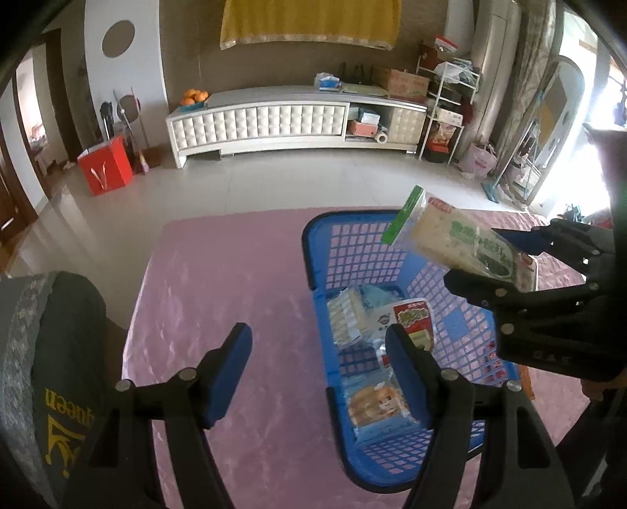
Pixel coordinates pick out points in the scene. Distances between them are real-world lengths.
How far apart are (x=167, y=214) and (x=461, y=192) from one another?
1.753 metres

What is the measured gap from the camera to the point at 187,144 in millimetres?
1191

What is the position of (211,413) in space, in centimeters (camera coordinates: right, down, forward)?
(-3.4, 5.0, 6.2)

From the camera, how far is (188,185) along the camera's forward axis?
3.904 ft

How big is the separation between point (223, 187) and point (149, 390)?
1283 mm

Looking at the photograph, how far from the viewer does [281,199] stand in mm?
1151

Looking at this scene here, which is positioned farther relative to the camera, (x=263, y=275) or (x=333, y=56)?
(x=333, y=56)

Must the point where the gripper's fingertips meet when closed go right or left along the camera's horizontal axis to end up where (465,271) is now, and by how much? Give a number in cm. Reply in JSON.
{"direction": "right", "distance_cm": 11.0}

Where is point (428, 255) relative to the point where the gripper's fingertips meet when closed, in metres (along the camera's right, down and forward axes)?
(0.084, -0.039, 0.036)

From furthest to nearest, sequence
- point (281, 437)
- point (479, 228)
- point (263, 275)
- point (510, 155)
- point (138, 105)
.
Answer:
1. point (510, 155)
2. point (138, 105)
3. point (263, 275)
4. point (281, 437)
5. point (479, 228)

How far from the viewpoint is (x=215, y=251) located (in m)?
0.368

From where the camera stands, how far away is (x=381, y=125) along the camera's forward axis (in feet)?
4.578

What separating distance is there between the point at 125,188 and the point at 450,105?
7.416 feet

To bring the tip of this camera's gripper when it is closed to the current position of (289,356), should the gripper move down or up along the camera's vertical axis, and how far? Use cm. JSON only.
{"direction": "down", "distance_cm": 8.0}

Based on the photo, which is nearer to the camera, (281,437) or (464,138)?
(281,437)

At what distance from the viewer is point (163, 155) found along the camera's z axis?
4.440 feet

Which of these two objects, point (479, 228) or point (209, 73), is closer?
point (479, 228)

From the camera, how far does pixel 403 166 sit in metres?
1.437

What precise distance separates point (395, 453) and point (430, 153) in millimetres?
1788

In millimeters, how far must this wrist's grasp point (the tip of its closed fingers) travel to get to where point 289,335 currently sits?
175

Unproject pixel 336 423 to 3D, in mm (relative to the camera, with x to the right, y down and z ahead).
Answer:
(13, 106, 132)

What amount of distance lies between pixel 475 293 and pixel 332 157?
4.752 feet

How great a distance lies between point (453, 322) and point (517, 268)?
11.5 centimetres

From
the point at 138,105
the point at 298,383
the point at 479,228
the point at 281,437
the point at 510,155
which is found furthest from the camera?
the point at 510,155

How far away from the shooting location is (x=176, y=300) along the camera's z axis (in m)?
0.306

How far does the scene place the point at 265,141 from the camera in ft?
4.279

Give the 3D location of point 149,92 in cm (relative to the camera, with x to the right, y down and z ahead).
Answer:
(-113.2, -114.7, 101.4)
